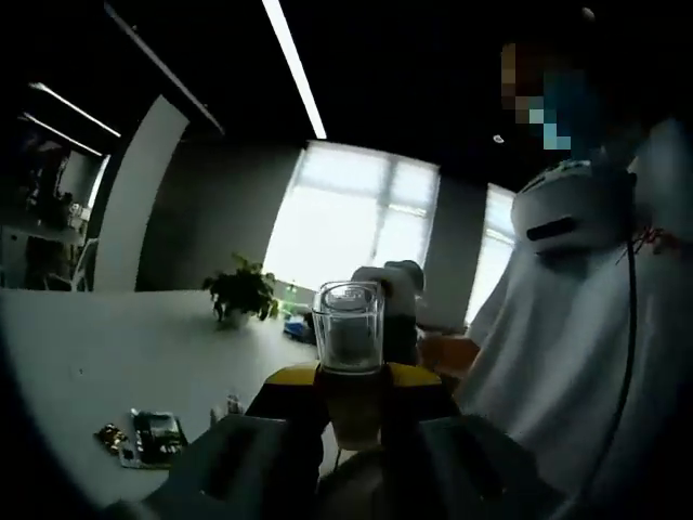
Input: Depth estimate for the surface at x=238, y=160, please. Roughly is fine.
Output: Roughly 2.7 m
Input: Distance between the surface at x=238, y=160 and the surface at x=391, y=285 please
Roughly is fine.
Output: Roughly 3.3 m
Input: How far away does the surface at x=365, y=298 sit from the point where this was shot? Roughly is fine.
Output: Roughly 0.1 m
